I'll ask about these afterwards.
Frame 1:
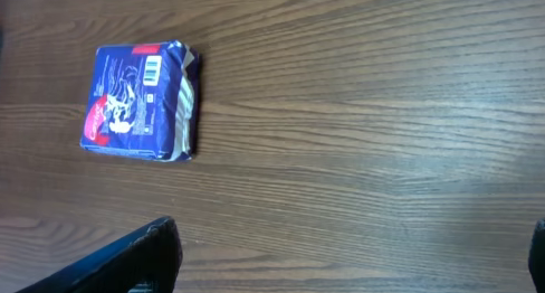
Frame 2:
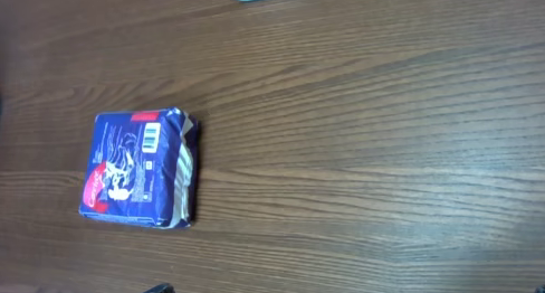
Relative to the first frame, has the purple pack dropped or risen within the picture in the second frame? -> dropped
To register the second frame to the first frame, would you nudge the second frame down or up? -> up
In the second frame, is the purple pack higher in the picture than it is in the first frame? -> no
